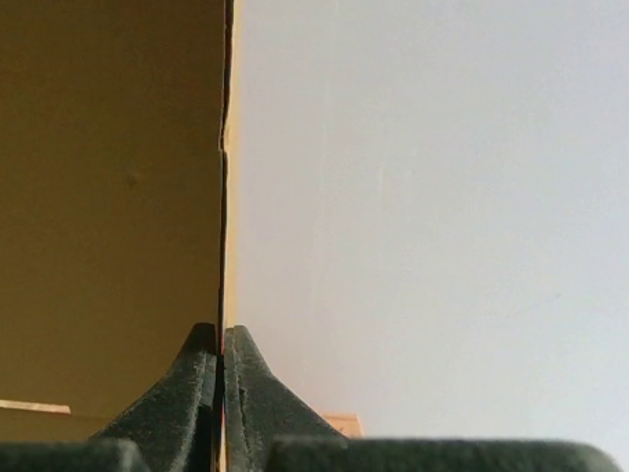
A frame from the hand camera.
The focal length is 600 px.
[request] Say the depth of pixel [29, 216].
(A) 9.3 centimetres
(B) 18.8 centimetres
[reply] (B) 18.8 centimetres
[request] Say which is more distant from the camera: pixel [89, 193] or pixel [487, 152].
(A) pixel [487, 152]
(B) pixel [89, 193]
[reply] (A) pixel [487, 152]
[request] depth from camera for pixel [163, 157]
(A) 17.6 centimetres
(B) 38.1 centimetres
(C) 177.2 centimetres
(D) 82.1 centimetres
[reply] (A) 17.6 centimetres
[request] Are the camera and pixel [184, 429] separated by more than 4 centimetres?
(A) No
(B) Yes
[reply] (B) Yes
